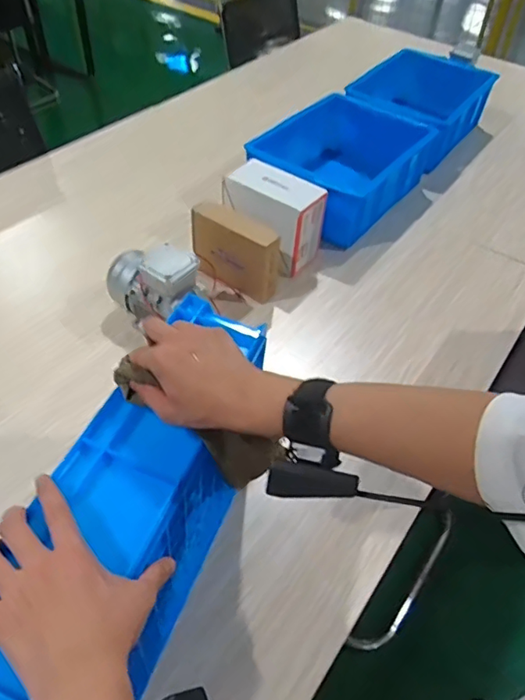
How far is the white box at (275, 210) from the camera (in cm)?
113.4
